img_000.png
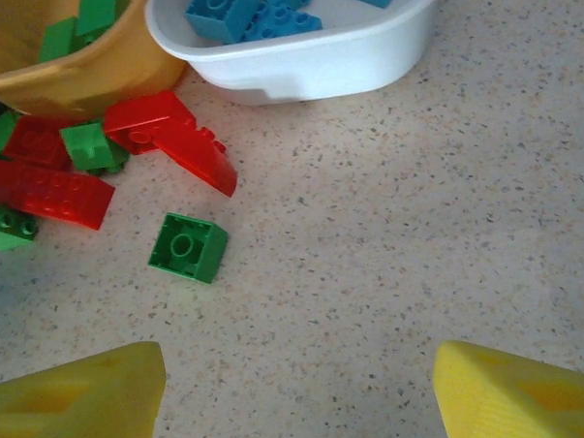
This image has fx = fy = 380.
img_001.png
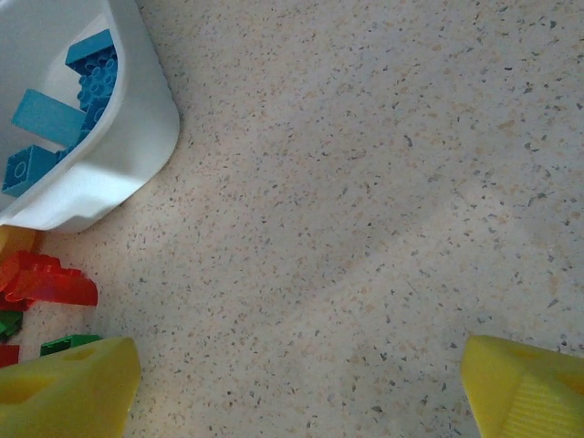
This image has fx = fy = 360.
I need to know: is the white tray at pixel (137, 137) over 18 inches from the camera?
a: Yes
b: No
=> b
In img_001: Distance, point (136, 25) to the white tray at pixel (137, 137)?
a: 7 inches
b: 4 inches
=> b
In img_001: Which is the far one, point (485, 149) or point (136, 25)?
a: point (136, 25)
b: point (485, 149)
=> a
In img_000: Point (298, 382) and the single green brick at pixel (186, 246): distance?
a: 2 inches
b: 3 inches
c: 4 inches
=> c
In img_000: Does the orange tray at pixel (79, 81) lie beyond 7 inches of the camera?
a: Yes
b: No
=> a
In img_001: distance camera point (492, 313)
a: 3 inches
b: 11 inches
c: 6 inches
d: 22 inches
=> c
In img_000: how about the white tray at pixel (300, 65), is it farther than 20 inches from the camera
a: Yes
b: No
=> b
